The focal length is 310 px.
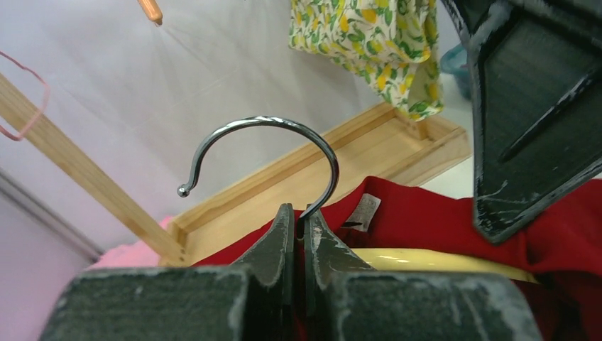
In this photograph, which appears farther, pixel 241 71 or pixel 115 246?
pixel 115 246

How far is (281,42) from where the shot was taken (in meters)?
0.660

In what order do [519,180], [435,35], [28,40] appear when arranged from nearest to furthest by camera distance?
[519,180] < [435,35] < [28,40]

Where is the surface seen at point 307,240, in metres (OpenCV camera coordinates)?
(0.001, 0.022, 0.097)

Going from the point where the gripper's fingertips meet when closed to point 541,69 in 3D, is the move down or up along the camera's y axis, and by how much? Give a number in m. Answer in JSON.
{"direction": "up", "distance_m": 0.055}

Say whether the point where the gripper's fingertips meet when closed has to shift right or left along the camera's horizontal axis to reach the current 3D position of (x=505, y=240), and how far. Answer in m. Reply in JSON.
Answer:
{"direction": "right", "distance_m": 0.089}

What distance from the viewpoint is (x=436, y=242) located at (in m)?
0.147

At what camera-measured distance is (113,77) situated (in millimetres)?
614

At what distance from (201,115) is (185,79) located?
0.272ft

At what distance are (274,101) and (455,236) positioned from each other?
619mm

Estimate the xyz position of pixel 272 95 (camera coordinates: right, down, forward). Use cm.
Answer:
(-7.7, -17.5, 70.7)

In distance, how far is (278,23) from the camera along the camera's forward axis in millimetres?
643

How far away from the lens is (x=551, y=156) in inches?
4.44

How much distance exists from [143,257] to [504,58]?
0.706 meters

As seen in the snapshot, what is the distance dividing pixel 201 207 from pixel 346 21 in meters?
0.479

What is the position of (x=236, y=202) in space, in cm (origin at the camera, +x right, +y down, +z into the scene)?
(-15.3, 6.9, 67.9)

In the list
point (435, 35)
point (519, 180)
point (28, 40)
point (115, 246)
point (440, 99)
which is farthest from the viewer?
point (115, 246)

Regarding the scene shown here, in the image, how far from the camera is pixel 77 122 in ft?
2.079

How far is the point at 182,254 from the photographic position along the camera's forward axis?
1.930 ft

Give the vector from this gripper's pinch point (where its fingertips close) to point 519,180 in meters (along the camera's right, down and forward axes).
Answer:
(0.088, -0.015, -0.026)

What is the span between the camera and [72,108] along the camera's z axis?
24.41 inches

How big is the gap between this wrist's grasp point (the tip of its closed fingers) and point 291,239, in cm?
5.2

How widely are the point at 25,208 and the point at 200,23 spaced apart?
553 millimetres

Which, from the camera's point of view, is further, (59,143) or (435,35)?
(59,143)

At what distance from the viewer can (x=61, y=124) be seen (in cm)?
62.8

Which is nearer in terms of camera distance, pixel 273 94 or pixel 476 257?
pixel 476 257

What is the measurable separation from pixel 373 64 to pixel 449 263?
15.05 inches
